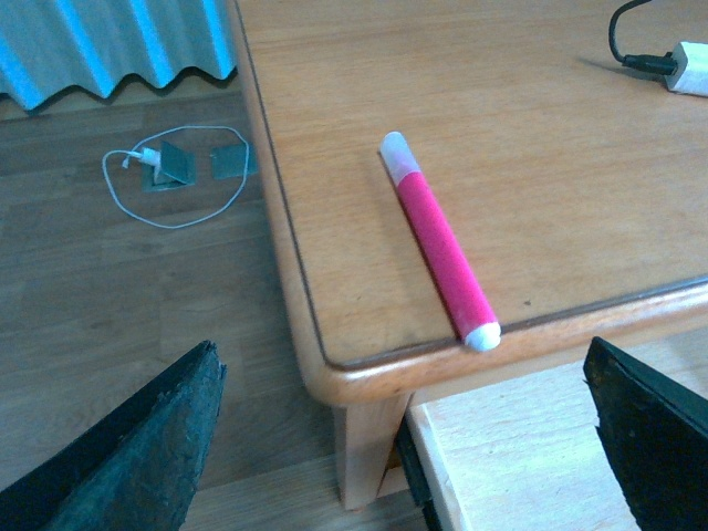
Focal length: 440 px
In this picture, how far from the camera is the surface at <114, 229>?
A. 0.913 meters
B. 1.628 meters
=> A. 0.913 meters
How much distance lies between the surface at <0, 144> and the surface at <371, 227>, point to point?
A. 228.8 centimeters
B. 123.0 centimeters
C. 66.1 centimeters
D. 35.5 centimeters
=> B. 123.0 centimeters
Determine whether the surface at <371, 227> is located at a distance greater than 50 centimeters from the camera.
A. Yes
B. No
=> B. No
